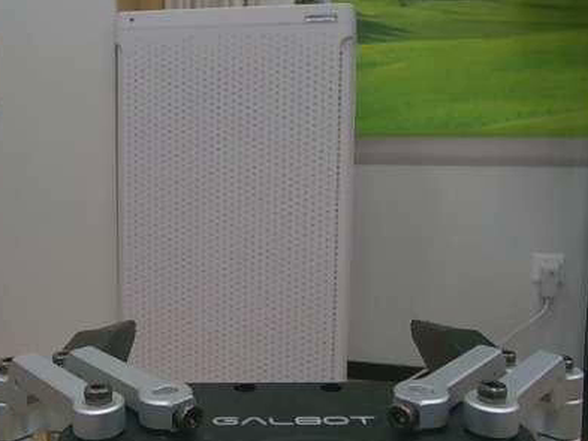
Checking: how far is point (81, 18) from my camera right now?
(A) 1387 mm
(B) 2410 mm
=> (A)
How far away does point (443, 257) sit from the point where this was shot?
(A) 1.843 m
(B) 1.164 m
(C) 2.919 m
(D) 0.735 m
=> (A)
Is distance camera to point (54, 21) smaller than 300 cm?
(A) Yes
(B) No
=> (A)
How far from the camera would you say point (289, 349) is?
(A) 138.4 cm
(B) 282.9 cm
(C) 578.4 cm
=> (A)
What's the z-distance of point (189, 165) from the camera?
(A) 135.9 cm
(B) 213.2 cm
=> (A)
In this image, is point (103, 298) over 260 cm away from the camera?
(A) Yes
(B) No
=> (B)
